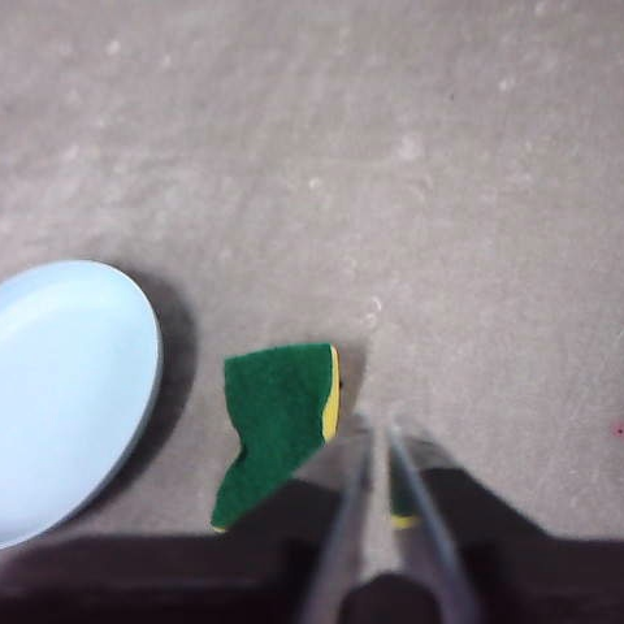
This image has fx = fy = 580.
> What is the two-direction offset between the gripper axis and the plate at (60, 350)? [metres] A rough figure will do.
left by 0.23; down by 0.11
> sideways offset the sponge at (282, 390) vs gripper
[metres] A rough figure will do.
left by 0.05
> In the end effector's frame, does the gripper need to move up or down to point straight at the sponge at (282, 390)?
down
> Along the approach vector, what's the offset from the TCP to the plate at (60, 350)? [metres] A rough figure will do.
0.27
